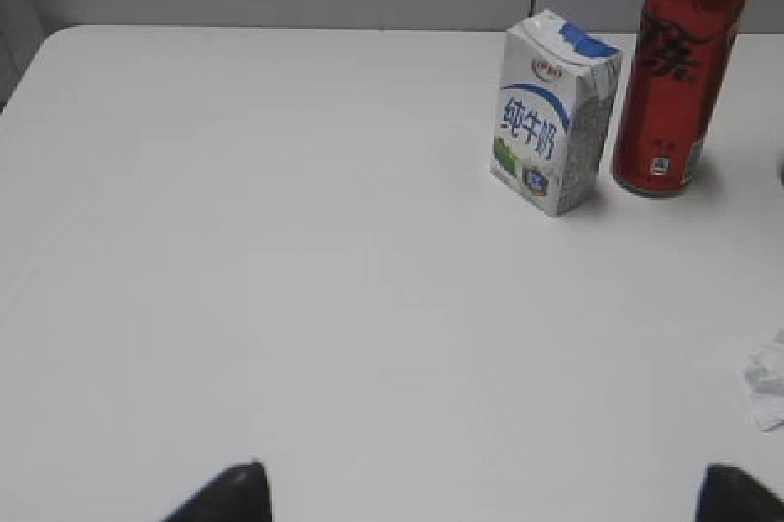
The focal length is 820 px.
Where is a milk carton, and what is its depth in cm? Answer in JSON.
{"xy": [553, 111], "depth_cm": 46.4}
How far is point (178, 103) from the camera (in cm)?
58.8
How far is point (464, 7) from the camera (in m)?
0.68
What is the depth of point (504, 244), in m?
0.50
